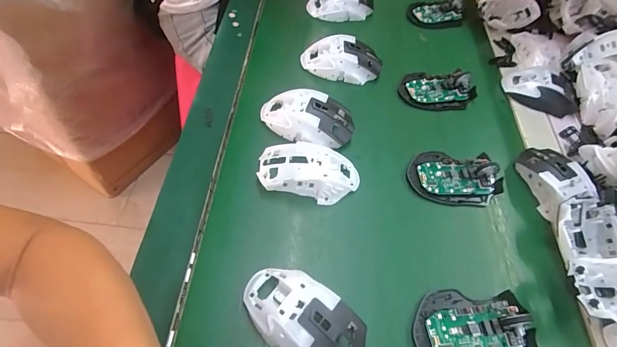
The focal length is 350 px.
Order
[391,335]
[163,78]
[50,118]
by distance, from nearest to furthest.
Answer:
[391,335], [50,118], [163,78]

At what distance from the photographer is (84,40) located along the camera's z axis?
2.303ft

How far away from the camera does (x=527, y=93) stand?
51.8 cm

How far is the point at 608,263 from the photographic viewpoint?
0.342m

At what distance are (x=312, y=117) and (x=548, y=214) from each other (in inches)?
12.09

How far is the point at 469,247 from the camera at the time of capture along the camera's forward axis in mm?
388

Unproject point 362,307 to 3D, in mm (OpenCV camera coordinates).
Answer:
(52, 129, 340)

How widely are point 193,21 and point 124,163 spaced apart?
1.991ft

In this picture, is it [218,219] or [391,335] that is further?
[218,219]

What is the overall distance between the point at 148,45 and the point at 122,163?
429 millimetres

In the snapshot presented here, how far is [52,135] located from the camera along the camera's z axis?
917mm

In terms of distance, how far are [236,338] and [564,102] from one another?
551 millimetres

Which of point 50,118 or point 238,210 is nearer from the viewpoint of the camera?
point 238,210

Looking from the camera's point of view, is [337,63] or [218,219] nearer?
[218,219]

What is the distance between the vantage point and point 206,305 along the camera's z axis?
12.70 inches

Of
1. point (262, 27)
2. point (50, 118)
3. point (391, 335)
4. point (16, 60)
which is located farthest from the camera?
point (50, 118)

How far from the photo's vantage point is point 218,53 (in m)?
0.503

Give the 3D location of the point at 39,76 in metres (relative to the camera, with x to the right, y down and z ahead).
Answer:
(-0.558, -0.200, 0.729)

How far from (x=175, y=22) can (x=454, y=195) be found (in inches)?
26.52

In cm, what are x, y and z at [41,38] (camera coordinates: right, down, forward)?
(-50.8, -25.6, 67.0)

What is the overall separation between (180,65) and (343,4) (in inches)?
22.48

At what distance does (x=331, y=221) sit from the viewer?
386 mm

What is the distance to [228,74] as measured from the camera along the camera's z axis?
0.478 m
